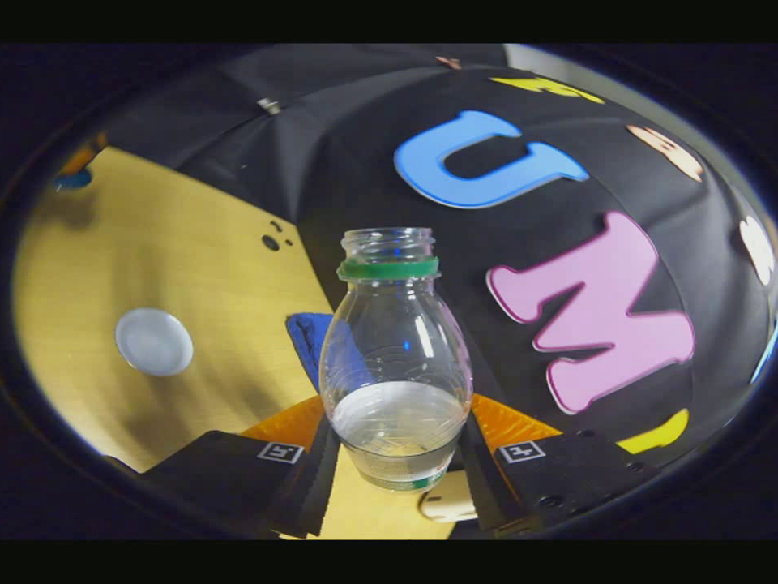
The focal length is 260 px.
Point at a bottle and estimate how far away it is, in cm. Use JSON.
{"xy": [395, 371], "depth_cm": 8.7}
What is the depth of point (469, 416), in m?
0.11
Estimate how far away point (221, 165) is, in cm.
42.8
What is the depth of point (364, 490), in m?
0.28
